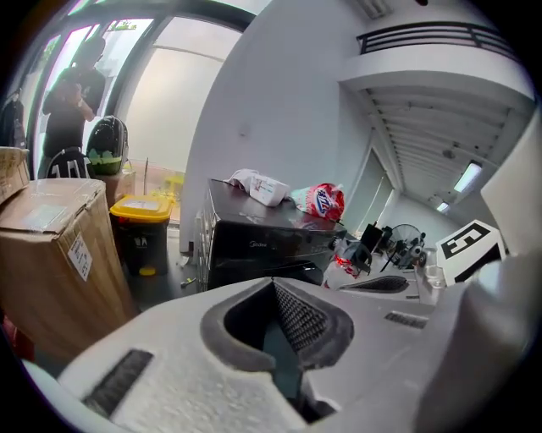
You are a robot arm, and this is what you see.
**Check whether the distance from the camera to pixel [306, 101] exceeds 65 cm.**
yes

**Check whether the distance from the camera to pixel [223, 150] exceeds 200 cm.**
no

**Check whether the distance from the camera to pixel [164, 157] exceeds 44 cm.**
yes

